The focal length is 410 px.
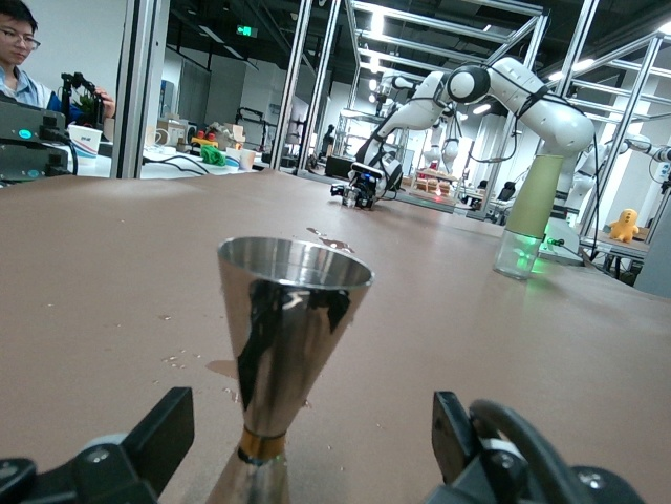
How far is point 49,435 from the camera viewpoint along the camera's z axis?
18.6 centimetres

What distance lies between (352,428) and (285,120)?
1787mm

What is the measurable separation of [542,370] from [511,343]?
0.05 meters

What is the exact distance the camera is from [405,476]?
0.694 feet

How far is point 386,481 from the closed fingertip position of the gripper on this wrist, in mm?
75

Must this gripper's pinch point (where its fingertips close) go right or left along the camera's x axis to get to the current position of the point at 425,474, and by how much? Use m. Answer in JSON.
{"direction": "right", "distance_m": 0.057}

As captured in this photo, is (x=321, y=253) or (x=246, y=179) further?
(x=246, y=179)

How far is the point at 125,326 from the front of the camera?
0.956ft

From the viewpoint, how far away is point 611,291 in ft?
2.86

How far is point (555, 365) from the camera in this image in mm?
402

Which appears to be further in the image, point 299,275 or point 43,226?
point 43,226

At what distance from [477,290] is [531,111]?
2.045 feet

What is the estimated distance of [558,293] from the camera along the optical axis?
0.73 meters

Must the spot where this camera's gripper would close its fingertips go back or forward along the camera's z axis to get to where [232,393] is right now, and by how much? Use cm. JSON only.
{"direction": "forward", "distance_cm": 8.2}

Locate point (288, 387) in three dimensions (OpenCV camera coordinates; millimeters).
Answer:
(-15, 39, 121)

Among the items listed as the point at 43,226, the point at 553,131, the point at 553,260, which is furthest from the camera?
the point at 553,260

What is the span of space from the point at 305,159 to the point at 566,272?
1.83 m

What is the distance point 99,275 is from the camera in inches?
14.34

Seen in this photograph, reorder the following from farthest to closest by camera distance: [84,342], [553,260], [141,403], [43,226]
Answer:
[553,260]
[43,226]
[84,342]
[141,403]

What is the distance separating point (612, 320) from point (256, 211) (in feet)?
2.16

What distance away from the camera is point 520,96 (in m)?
1.00

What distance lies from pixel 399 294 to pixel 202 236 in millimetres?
282

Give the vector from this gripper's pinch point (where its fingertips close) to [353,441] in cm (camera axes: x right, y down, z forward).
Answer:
(1.9, 4.2, 6.5)

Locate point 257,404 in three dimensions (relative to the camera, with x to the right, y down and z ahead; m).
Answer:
(-0.025, 0.045, 0.124)

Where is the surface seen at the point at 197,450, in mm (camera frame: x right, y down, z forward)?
(-69, 95, 197)

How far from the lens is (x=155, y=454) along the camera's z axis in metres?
0.12

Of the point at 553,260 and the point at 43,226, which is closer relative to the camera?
the point at 43,226
